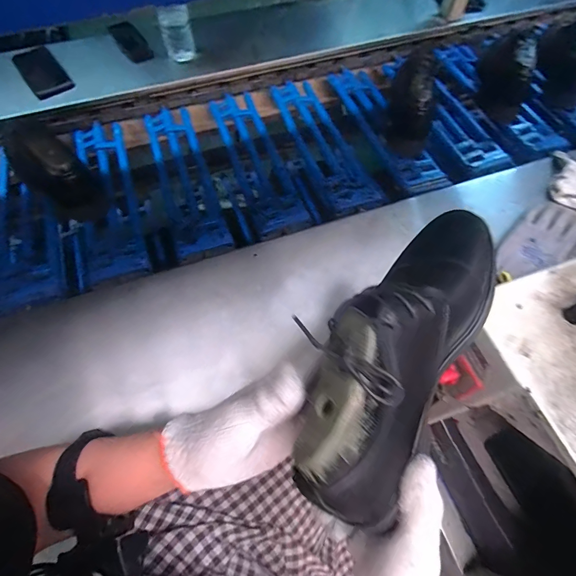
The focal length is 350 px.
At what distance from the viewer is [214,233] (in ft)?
1.954

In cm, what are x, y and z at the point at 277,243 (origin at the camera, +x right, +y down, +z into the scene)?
(-1.7, -7.0, 55.3)

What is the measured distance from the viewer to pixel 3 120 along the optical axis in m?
0.695

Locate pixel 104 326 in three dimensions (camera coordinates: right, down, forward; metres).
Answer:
(-0.263, 0.054, 0.503)

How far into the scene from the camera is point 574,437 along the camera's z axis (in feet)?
0.925

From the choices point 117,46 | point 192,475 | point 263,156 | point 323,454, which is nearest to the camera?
point 323,454

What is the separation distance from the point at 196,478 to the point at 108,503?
0.279 feet

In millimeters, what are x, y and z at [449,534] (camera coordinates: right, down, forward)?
(261, 399, 568)

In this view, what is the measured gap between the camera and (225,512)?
0.451 m

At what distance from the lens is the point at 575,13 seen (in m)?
0.944

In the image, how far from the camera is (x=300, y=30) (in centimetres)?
93.5

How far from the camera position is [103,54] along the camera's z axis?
82.6 centimetres

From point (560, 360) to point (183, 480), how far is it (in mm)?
333

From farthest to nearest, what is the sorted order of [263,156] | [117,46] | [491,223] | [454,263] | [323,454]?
[117,46], [263,156], [491,223], [454,263], [323,454]

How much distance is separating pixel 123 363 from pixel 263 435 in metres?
0.306

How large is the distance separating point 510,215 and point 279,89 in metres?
0.530

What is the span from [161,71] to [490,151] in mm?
744

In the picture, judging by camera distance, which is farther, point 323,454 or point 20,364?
point 20,364

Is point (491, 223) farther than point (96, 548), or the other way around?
point (491, 223)

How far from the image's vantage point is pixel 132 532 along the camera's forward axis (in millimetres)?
288

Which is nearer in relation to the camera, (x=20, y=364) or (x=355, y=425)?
(x=355, y=425)

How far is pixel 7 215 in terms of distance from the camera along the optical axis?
0.662m

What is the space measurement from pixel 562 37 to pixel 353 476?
1.109 metres
